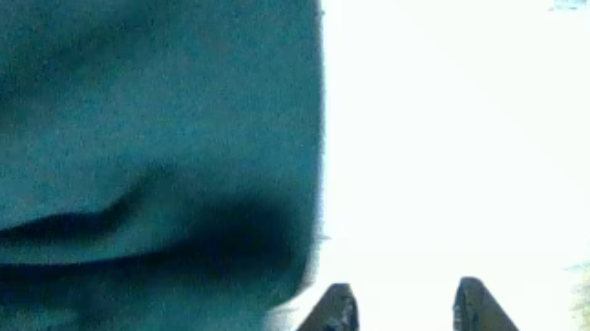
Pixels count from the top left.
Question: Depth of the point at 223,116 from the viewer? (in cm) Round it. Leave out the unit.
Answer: 18

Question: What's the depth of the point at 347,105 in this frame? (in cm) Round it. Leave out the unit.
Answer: 17

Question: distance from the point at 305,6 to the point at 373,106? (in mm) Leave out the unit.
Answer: 34

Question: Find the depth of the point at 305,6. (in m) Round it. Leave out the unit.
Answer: 0.15

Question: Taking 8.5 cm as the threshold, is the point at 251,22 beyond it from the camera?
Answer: yep

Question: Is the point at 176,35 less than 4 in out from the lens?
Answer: nope

